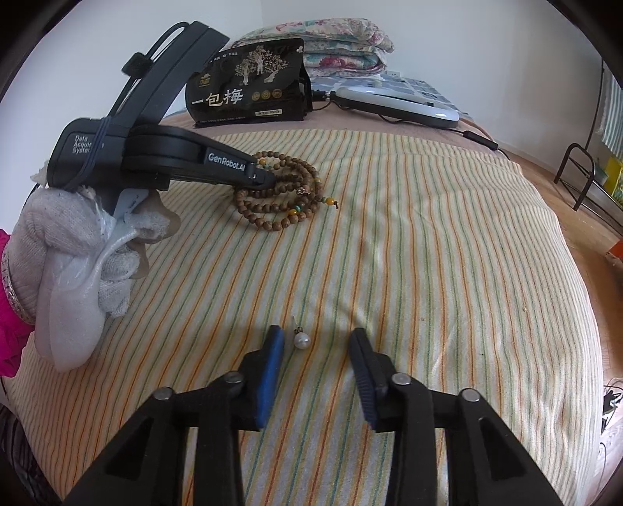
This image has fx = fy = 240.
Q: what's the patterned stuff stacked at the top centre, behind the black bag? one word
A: Bedding
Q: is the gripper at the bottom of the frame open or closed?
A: The gripper is open.
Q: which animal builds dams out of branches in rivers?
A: The beaver
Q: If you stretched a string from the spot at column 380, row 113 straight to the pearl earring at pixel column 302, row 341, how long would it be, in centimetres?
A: 36.8 cm.
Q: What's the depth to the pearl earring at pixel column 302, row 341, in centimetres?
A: 11.9 cm.
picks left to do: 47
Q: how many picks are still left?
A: There are 47 picks left.
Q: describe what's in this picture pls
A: A black gripper is open over a striped cloth with a small pearl-like piece on it, while a gloved hand at left holds another black device near a coil of brown beads, with a black bag and folded bedding behind.
